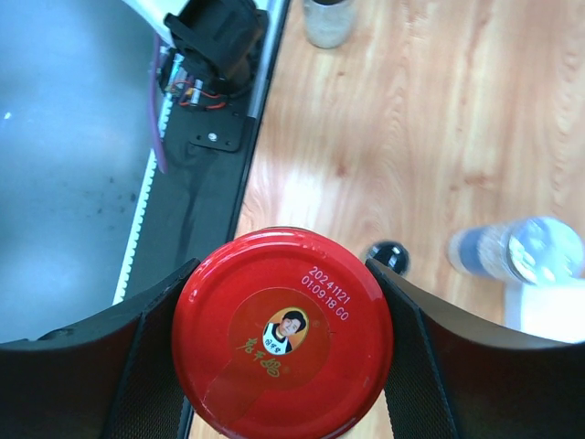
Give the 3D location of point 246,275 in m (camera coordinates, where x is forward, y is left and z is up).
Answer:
(0.101, 0.012, -0.016)

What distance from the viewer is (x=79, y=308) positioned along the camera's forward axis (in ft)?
1.544

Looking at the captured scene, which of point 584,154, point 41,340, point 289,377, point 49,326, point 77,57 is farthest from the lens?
point 77,57

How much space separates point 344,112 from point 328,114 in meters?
0.020

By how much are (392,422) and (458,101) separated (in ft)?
1.462

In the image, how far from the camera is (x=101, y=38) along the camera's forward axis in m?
0.508

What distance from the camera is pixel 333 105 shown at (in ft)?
1.533

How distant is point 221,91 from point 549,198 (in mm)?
430

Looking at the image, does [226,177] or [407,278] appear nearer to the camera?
[407,278]

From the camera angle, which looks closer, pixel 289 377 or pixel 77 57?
pixel 289 377

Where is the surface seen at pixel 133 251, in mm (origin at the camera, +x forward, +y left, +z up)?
(469, 205, -45)

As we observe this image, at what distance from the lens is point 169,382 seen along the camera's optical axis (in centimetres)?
9.8

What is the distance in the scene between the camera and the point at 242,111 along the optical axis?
468 mm

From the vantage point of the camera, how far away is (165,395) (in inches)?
3.75

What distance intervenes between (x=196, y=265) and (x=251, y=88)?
1.284 ft

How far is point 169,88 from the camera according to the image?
0.484m

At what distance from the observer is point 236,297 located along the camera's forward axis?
0.101 m

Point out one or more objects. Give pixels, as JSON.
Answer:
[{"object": "red-capped amber glass jar", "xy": [283, 334]}]
